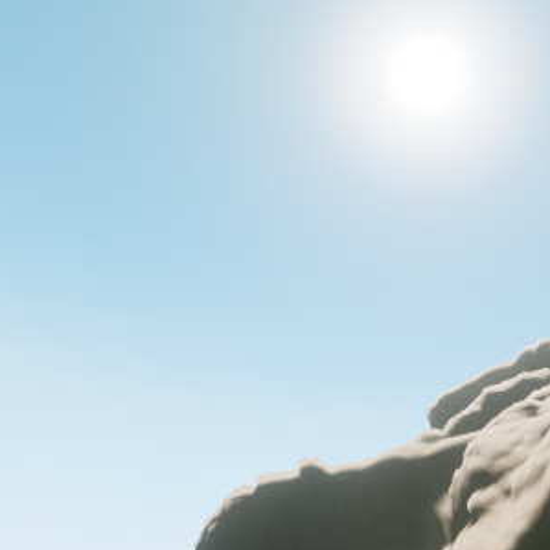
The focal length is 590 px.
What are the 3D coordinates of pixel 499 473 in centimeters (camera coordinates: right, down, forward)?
(1302, 1115, 3432)

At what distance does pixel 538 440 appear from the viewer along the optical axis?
35.0 metres

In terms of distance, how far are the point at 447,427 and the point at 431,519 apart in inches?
312

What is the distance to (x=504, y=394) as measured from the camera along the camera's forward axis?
1891 inches

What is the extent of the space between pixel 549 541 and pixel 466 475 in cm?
933

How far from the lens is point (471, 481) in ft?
117

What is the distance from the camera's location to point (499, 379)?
56769 mm

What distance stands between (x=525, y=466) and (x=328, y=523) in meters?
18.5

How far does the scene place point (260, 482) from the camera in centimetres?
5087

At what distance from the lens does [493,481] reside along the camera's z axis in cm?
3431

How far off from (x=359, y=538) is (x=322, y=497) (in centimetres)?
392

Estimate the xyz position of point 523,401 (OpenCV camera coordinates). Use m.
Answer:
(18.30, 9.04, 42.96)

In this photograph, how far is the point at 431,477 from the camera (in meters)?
41.7

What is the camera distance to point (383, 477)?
43466 millimetres

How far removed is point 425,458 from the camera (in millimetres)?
42521

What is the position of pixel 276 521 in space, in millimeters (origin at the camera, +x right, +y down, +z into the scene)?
(499, 18489, 47802)
